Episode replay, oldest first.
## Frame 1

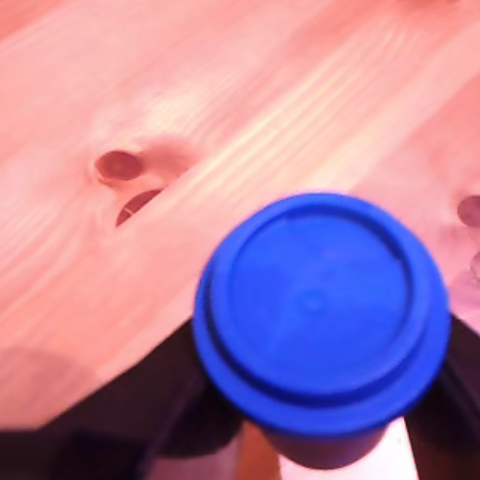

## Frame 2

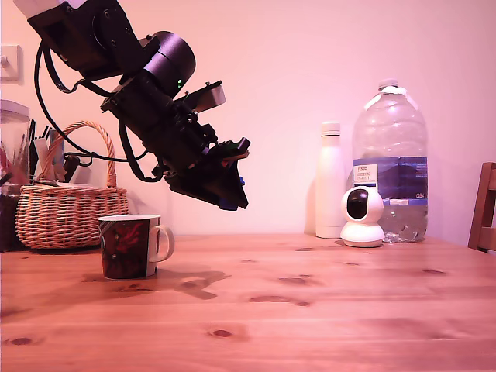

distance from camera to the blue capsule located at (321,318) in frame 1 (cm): 8.3
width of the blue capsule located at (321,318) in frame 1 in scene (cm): 3.2
